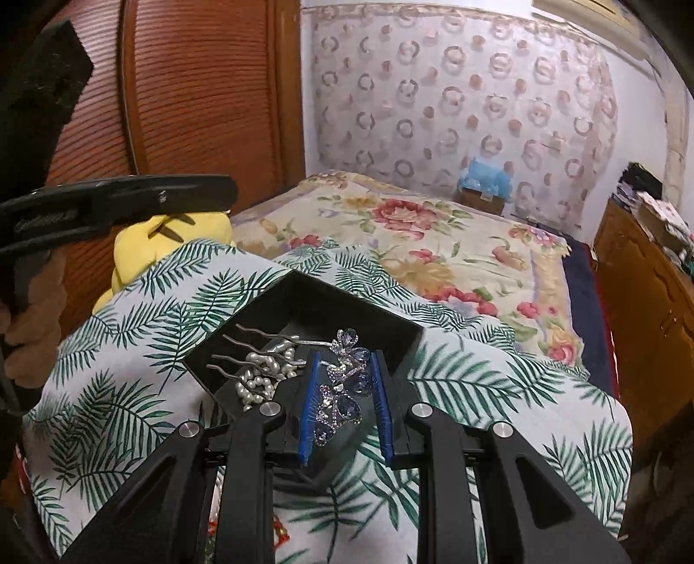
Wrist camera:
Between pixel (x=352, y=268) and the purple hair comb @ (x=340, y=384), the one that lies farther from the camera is pixel (x=352, y=268).
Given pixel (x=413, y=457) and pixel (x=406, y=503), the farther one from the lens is pixel (x=406, y=503).
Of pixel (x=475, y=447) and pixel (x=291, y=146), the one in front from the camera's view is pixel (x=475, y=447).
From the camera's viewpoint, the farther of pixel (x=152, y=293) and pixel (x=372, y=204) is pixel (x=372, y=204).
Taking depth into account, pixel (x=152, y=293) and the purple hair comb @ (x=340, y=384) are 32.8 cm apart.
